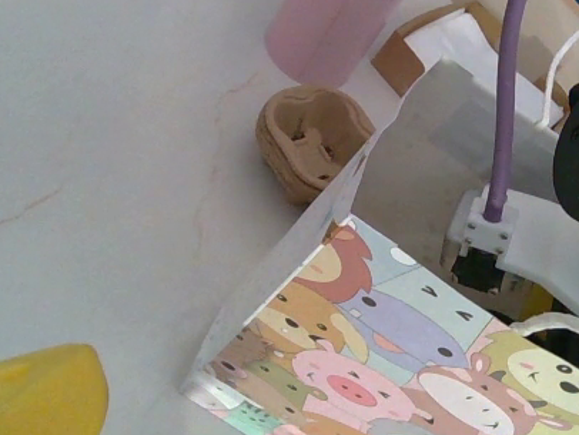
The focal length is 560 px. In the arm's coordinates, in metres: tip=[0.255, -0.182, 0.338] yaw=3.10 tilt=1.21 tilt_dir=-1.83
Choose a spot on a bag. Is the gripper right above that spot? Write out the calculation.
Bag: pixel (401, 378)
Going straight down, the gripper lands: below the image
Offset right in the image ≈ 0.084 m
Offset up in the image ≈ 0.053 m
Image right, in the arm's axes = (cos(yaw), sin(yaw)) = (cos(3.10), sin(3.10)) = (-0.999, 0.042)
Image up, in the arm's axes = (-sin(yaw), cos(yaw)) = (-0.042, -0.999)
Move = offset right × image right + offset up × image up = 0.084 × (-0.999, 0.042) + 0.053 × (-0.042, -0.999) = (-0.086, -0.049) m
New position = tip + move = (0.255, -0.182) + (-0.086, -0.049) = (0.169, -0.231) m
Distance to move = √((-0.086)² + (-0.049)²) = 0.099 m
Lined up (within 0.02 m)? 0.099 ≥ 0.02, so no
